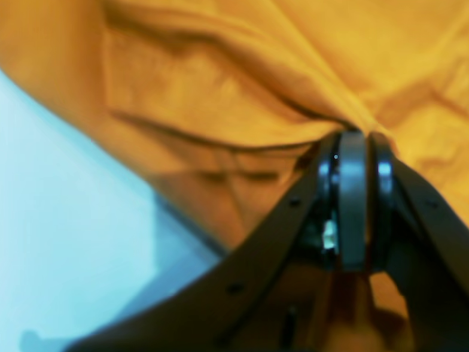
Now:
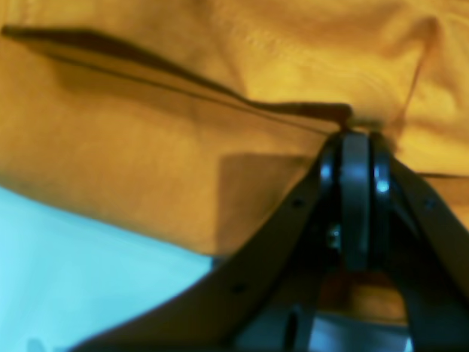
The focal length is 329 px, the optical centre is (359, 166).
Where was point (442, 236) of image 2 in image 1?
on the gripper
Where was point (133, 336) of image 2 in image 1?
on the gripper
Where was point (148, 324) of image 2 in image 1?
on the gripper
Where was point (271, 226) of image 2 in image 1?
on the gripper
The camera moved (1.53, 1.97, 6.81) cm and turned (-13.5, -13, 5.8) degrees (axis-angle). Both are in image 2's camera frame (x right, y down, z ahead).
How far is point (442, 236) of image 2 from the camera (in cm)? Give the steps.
Same point in image 1: it moves with the camera, so can't triangulate
Depth by eye ≈ 7.2 cm
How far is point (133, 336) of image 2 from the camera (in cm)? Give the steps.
Same point in image 1: it moves with the camera, so can't triangulate
Depth by eye ≈ 4.5 cm
